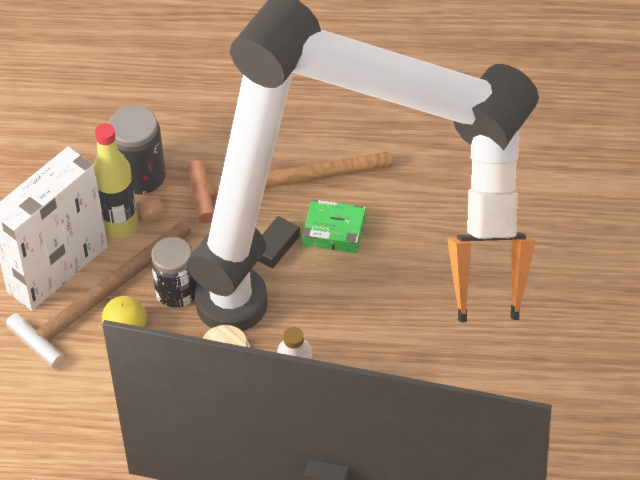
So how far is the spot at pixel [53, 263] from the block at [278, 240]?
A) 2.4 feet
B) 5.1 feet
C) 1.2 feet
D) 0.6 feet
C)
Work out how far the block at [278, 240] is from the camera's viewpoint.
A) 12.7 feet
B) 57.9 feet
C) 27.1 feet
A)
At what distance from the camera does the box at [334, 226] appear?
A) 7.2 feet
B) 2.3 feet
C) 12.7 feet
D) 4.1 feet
C)
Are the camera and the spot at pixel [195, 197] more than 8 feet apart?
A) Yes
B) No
A)
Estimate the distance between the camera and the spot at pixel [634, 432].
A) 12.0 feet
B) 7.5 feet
A)
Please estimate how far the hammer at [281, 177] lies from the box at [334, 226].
0.4 feet
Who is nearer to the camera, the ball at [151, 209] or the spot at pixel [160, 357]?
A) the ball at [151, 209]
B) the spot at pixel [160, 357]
B)
